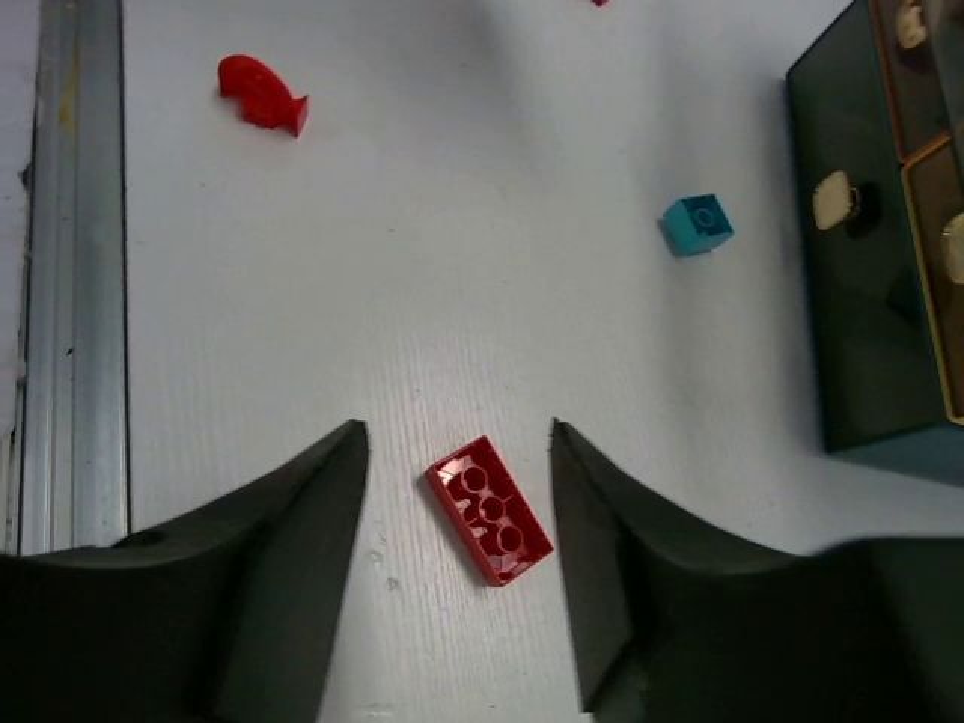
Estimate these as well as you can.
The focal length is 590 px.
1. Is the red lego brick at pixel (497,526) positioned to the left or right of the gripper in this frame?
For the red lego brick at pixel (497,526), it's right.
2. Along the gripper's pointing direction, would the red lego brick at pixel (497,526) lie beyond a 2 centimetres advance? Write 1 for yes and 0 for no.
1
